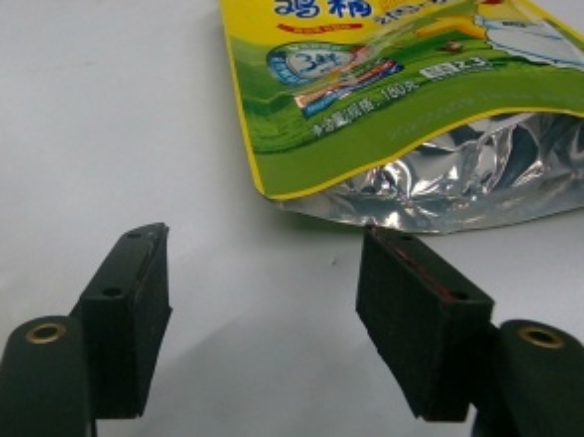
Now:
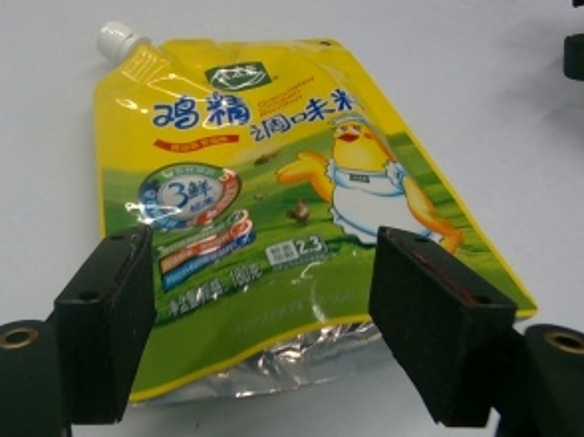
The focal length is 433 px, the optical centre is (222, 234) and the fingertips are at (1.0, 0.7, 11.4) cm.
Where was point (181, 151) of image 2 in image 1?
[304, 33]
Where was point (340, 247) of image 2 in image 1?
[507, 63]
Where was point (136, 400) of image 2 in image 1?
[272, 199]
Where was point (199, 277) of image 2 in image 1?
[345, 100]
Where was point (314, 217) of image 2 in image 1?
[470, 47]
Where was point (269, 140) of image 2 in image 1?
[397, 21]
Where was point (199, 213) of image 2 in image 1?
[331, 71]
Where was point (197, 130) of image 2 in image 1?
[319, 19]
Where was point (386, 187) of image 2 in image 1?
[545, 32]
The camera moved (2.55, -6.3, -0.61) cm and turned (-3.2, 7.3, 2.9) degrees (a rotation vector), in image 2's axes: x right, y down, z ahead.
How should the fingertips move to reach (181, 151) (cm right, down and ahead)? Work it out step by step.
In image 1: (304, 33)
Lens distortion: small
Without the rotation = (304, 33) rotated by (3.2, -7.3, -2.9) degrees = (238, 3)
Parallax in y = 3 - 151 = -148 px
Pixels from centre = 3 - 234 = -231 px
Depth = (focal length · move down - pixels from centre · move ahead) / parallax = (433 · (-6.3) - (-231) · (-0.61)) / (-148) = (-2727.9 - 140.91) / (-148) = -2868.81 / (-148) = 19.4 cm
Right of the camera = (x - centre x) · depth / focal length = (181 - 222) · 19.4 / 433 = -1.8 cm
Down from the camera = (y - centre y) · depth / focal length = (151 - 234) · 19.4 / 433 = -3.7 cm
Offset = (right, down, depth) - fingertips = (-1.8, -3.7, 19.4) - (1.0, 0.7, 11.4) = (-2.8, -4.4, 8.0) cm
If I closed now, would that point be between the fingertips? no
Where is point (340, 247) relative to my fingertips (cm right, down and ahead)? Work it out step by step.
In image 1: (507, 63)
Lens distortion: small
Without the rotation = (507, 63) rotated by (3.2, -7.3, -2.9) degrees = (430, 35)
Parallax in y = 35 - 247 = -212 px
Pixels from centre = 35 - 234 = -199 px
Depth = (focal length · move down - pixels from centre · move ahead) / parallax = (433 · (-6.3) - (-199) · (-0.61)) / (-212) = (-2727.9 - 121.39) / (-212) = -2849.29 / (-212) = 13.4 cm
Right of the camera = (x - centre x) · depth / focal length = (340 - 222) · 13.4 / 433 = 3.7 cm
Down from the camera = (y - centre y) · depth / focal length = (247 - 234) · 13.4 / 433 = 0.4 cm
Offset = (right, down, depth) - fingertips = (3.7, 0.4, 13.4) - (1.0, 0.7, 11.4) = (2.7, -0.3, 2.0) cm
If I closed now, would that point be between the fingertips? no
